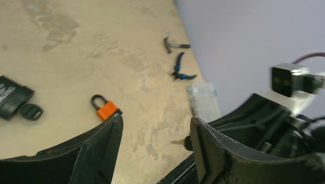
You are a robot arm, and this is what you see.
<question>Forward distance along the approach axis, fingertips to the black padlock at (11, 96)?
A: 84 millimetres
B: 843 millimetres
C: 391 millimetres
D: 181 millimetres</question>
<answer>A</answer>
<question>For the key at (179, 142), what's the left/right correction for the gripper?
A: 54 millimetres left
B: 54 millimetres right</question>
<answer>B</answer>
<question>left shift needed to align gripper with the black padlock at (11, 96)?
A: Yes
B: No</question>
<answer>A</answer>
